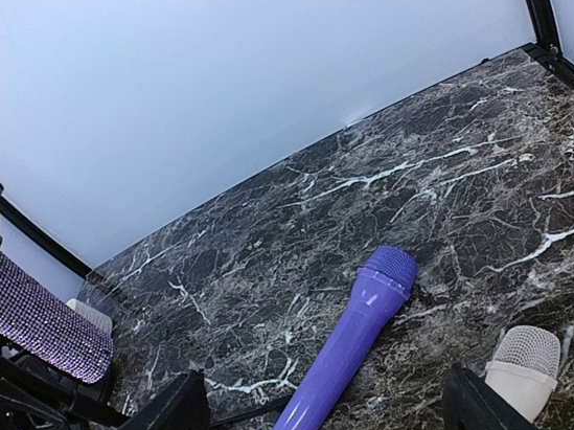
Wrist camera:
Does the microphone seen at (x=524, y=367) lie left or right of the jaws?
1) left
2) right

2)

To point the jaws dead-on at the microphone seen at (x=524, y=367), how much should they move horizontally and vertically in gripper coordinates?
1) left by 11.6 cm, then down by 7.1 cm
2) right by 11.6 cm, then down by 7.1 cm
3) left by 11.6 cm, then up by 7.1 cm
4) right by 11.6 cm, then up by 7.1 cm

2)

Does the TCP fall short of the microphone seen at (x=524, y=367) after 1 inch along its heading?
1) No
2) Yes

2)

